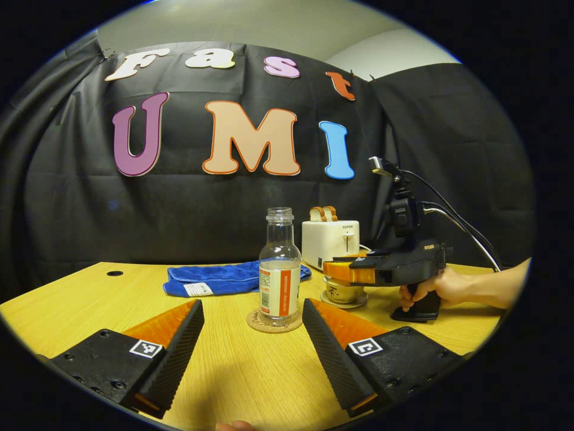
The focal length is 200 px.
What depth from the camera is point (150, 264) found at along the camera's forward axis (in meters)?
0.514

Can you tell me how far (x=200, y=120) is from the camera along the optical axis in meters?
0.511

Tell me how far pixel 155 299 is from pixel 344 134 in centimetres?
93.8

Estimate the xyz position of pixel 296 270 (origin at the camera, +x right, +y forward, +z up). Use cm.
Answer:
(1.5, 25.2, -8.5)

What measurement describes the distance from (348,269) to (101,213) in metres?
0.726

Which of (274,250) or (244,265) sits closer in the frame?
(274,250)

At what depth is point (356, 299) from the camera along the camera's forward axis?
298 millimetres

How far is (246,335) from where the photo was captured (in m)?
0.219

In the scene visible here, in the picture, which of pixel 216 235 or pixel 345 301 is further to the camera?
pixel 216 235

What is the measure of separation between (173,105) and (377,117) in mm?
978

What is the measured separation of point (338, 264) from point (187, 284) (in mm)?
321

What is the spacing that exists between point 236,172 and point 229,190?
67mm

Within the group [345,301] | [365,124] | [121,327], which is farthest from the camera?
[365,124]

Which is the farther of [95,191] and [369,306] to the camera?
[95,191]

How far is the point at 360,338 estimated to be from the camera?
0.267ft

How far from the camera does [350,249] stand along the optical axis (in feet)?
1.662

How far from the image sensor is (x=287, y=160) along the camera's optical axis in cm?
64.4

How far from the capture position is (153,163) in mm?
464

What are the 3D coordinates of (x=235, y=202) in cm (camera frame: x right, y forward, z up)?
(-16.3, 59.5, 4.7)

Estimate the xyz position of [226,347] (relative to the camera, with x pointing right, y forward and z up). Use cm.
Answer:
(-6.9, 18.4, -19.7)

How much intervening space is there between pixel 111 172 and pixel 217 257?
0.510 m

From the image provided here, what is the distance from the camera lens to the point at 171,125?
473mm

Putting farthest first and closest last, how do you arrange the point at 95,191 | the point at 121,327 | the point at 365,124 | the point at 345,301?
the point at 365,124 → the point at 95,191 → the point at 345,301 → the point at 121,327
